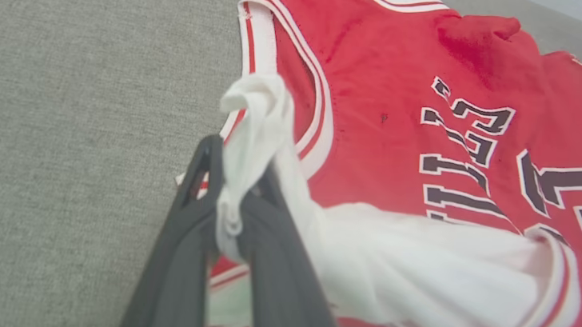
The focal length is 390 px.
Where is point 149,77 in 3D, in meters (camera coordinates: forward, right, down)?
(0.219, -0.082, -0.050)

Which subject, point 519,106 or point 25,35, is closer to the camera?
point 25,35

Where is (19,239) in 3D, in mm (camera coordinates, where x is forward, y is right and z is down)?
(162, -117, 33)

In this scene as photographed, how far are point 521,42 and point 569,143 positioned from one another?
8.4 centimetres

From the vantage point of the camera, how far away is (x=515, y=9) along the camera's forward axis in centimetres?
44.4

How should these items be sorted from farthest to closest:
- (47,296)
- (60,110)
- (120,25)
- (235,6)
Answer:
(235,6) > (120,25) > (60,110) > (47,296)

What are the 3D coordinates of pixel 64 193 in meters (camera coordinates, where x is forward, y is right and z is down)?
(0.176, -0.105, 0.015)

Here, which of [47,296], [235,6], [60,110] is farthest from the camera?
[235,6]

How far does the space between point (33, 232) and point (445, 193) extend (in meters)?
0.22

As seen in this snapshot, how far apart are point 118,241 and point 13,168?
2.40 inches

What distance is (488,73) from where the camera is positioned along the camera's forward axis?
12.42 inches

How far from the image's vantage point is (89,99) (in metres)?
0.20

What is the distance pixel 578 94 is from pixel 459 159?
15.8 cm

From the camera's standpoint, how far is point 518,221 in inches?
10.34

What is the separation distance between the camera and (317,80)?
0.820 feet

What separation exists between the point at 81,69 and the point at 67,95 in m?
0.02

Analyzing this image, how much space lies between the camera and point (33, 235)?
0.17 m

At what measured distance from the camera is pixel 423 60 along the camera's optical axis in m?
0.31

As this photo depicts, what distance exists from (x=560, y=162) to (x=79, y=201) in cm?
31.5

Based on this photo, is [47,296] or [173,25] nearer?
[47,296]

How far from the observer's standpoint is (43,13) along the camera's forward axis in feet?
0.71

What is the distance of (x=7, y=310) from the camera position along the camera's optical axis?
15.1 cm
